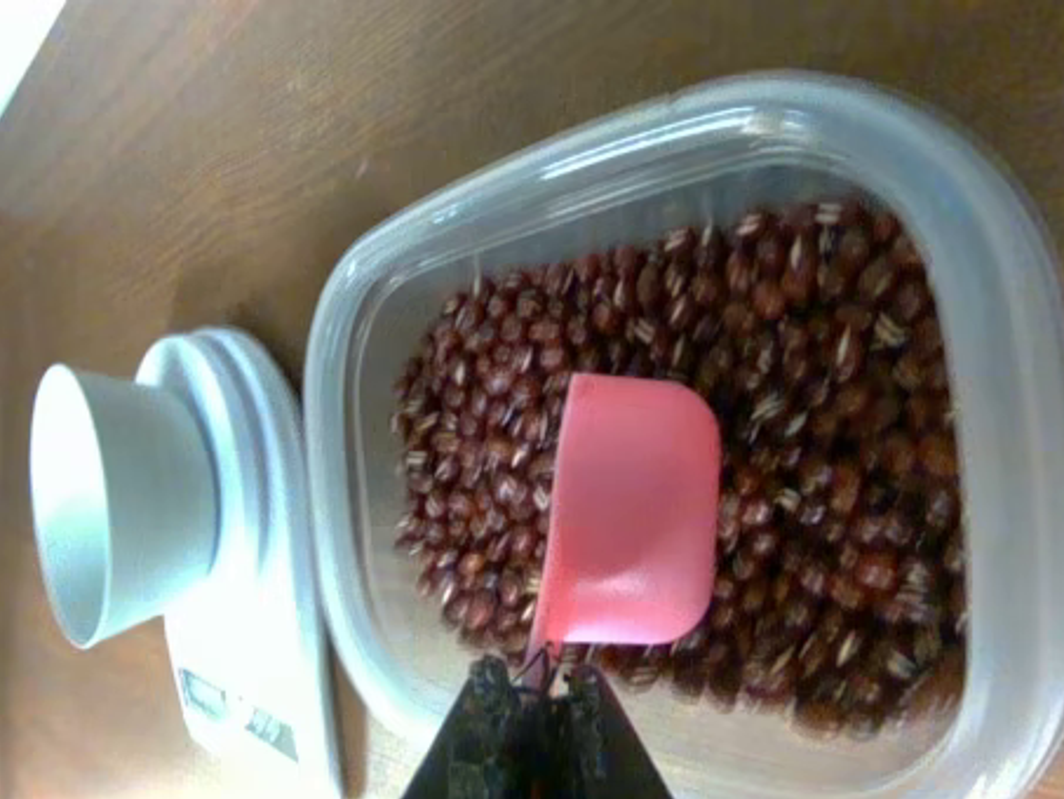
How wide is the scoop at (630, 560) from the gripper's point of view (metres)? About 0.025 metres, judging by the image.
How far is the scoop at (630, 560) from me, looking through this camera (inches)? Roughly 4.3 inches from the viewpoint.
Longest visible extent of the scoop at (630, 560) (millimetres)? 39 millimetres or so.
